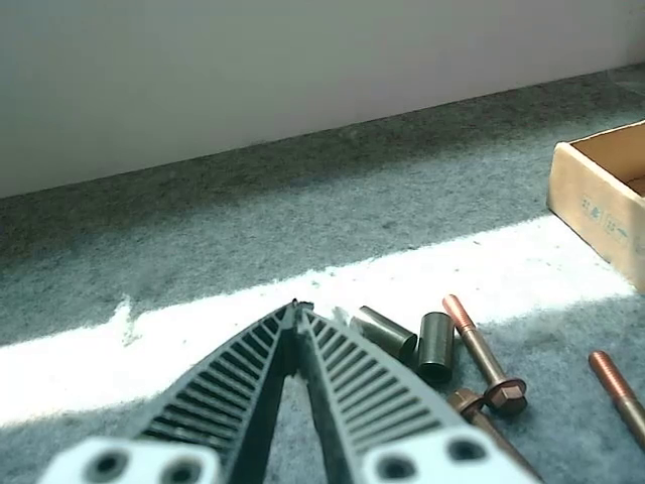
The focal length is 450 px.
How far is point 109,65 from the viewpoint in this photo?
38.9 cm

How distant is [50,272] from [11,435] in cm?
13.3

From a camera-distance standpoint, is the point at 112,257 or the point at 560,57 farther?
the point at 560,57

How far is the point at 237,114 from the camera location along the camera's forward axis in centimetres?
43.7

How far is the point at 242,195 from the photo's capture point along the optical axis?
1.269 feet

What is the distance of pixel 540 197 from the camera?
0.335 metres

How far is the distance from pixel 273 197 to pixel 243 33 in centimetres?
14.7

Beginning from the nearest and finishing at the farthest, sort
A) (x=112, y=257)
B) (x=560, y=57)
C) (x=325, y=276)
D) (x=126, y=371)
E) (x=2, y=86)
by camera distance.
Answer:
1. (x=126, y=371)
2. (x=325, y=276)
3. (x=112, y=257)
4. (x=2, y=86)
5. (x=560, y=57)

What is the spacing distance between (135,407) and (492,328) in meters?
0.194

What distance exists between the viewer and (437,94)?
468mm

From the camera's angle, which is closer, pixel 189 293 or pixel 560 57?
pixel 189 293

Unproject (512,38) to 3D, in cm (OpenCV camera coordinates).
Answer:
(18.7, -19.8, 44.9)

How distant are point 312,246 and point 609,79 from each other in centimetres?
37.9

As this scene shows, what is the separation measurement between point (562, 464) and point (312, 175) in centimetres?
27.6

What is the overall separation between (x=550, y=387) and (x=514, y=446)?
0.123ft

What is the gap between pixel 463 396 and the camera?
20.6cm

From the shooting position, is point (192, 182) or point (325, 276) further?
point (192, 182)

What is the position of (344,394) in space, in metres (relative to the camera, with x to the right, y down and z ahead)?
(0.005, 0.032, 0.094)

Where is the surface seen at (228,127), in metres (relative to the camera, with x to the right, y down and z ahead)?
(-0.091, -0.109, 0.443)

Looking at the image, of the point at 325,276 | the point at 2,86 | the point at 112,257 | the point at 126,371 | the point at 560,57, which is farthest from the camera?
the point at 560,57

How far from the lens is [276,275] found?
0.994 ft

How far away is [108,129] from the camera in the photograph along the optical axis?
0.420 meters

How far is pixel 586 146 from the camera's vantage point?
29.9 cm
